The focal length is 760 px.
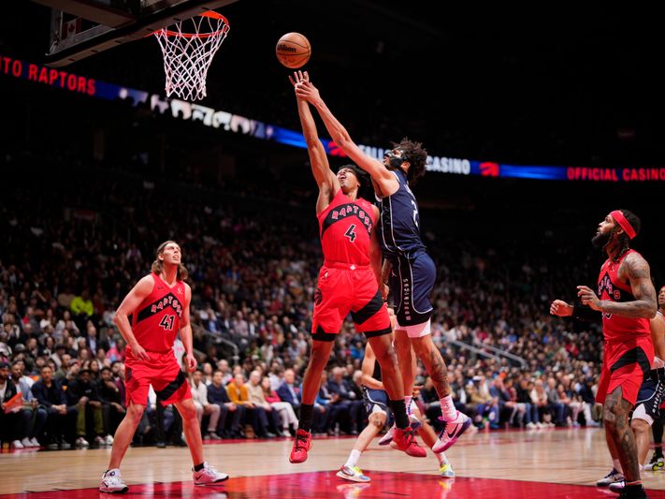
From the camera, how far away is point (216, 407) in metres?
12.9

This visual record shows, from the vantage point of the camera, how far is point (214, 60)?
2701 cm

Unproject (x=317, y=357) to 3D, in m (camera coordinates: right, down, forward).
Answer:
(-0.11, 0.81, 5.69)

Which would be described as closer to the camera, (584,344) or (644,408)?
(644,408)

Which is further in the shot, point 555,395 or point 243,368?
point 555,395

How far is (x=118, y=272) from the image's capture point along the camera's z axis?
17.2m

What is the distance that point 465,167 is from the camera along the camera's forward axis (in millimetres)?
30748

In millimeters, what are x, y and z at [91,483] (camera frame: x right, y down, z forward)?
(-2028, 1966, 6407)

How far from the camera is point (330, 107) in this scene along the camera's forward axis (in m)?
28.8

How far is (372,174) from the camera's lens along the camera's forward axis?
231 inches

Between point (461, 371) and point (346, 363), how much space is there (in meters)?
3.03

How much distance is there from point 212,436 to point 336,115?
16.9 meters

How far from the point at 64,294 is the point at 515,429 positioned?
33.9ft

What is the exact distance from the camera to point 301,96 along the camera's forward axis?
221 inches

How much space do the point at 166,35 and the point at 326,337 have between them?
14.1 ft

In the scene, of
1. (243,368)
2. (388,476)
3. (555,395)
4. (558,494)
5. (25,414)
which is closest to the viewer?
(558,494)

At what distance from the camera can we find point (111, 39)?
6.60 m

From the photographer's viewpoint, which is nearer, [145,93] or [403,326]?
[403,326]

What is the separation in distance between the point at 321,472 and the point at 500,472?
5.88 ft

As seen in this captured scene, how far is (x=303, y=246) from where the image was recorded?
81.1 feet

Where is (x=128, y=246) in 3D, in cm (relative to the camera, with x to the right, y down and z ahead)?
(-507, -7, 1894)

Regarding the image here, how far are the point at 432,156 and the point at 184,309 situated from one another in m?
24.0

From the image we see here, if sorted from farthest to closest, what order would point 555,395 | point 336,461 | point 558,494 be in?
point 555,395 > point 336,461 > point 558,494
